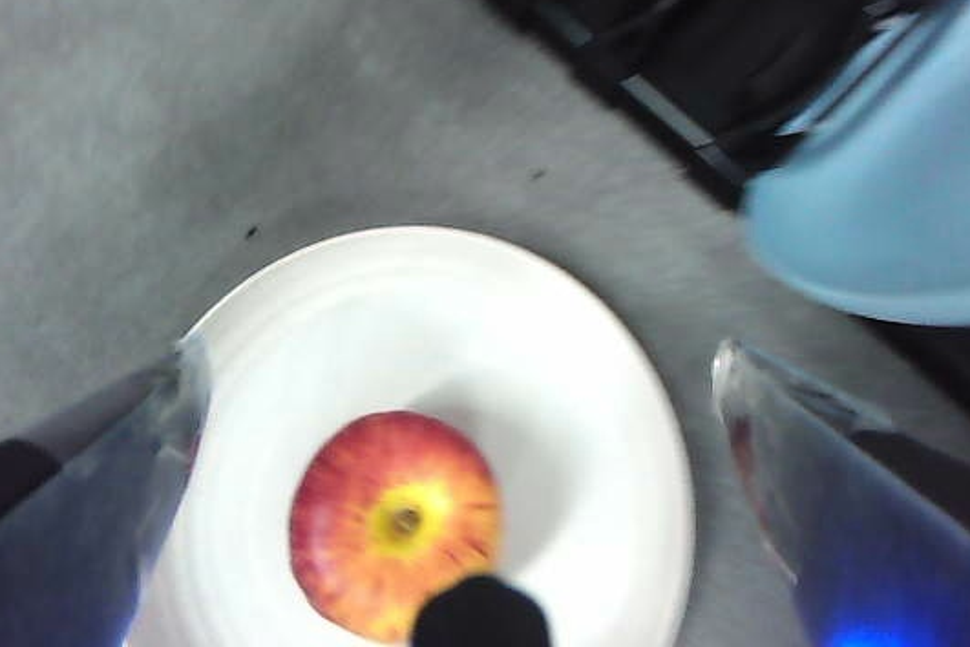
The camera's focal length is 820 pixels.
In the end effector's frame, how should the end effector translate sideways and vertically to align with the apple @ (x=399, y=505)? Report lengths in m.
left: 0.020m, down: 0.099m

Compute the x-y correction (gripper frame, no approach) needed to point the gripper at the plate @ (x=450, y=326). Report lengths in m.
left: 0.006m, down: 0.085m

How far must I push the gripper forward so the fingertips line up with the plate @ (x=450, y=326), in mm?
162mm

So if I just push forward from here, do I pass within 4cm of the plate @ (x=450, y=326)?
no

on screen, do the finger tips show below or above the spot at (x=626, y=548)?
above

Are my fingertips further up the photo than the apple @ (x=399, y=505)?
yes

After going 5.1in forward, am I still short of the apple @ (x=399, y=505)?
no

